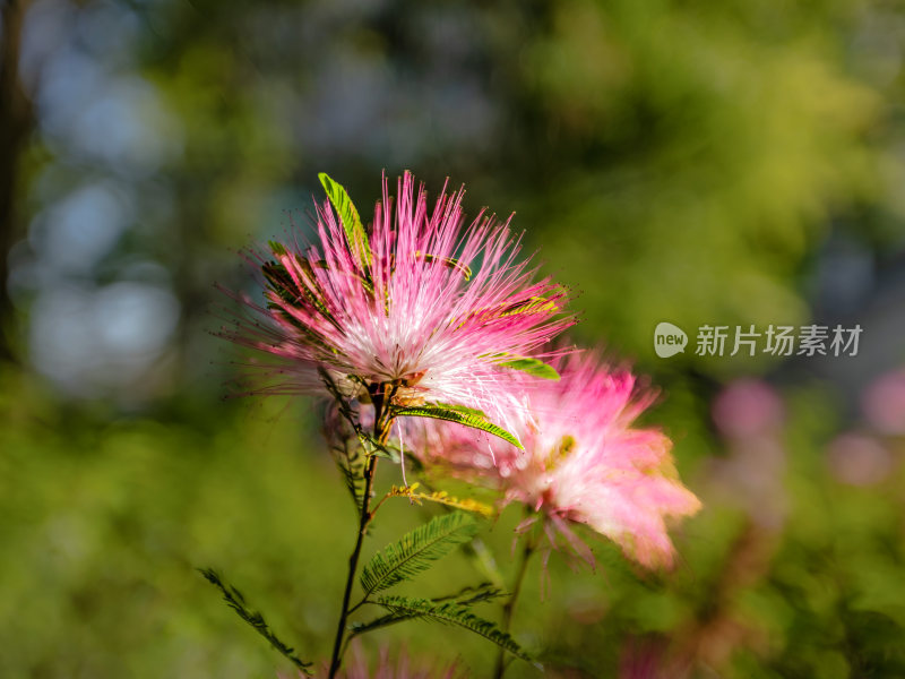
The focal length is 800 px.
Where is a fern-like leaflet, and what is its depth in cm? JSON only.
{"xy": [453, 618], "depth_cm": 13.5}
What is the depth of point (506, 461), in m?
0.158
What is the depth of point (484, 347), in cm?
14.6
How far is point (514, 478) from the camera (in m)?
0.159
